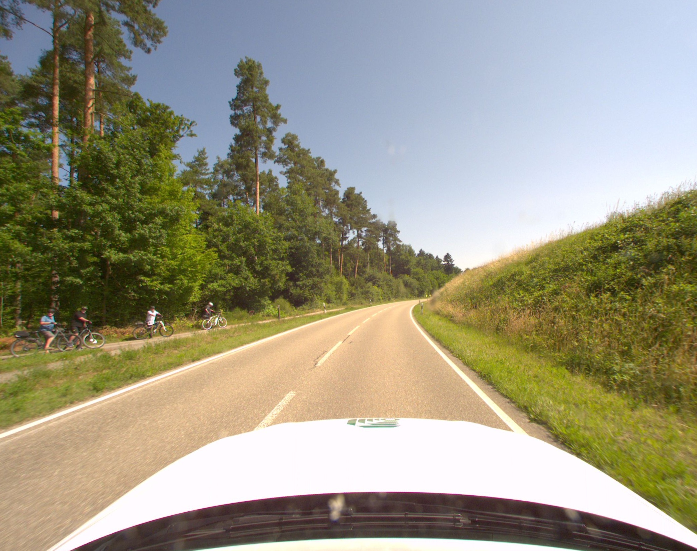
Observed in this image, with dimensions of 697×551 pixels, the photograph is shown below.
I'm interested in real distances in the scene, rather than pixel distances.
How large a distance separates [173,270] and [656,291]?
2608 cm

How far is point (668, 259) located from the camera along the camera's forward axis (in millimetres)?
7553

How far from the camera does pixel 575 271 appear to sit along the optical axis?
10375 millimetres

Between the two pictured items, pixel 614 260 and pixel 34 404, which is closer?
pixel 34 404

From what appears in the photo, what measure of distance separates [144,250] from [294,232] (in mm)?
22822

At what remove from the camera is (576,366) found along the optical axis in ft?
19.9

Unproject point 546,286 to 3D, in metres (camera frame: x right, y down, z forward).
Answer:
(6.98, 0.41, 10.92)

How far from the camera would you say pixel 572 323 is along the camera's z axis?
26.9ft

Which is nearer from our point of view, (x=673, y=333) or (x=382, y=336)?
(x=673, y=333)

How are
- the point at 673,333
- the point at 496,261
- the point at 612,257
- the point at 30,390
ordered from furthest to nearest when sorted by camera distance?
the point at 496,261 > the point at 612,257 > the point at 30,390 > the point at 673,333

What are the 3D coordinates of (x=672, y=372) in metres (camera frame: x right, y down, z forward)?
(4.71, 1.39, 4.33)

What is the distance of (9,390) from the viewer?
6265mm

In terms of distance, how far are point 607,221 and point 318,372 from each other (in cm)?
1296

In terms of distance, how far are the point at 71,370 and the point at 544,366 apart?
34.2ft

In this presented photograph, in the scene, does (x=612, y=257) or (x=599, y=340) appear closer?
(x=599, y=340)

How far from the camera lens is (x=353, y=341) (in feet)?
35.2

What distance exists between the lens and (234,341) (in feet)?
34.5

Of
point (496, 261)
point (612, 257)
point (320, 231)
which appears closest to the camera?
point (612, 257)

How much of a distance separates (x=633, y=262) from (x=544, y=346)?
390cm

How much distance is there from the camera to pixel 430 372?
6.22m

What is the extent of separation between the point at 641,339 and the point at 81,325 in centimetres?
1834

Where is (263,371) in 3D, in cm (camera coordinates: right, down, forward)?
(-171, 195, 661)

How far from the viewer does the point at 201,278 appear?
75.4 ft
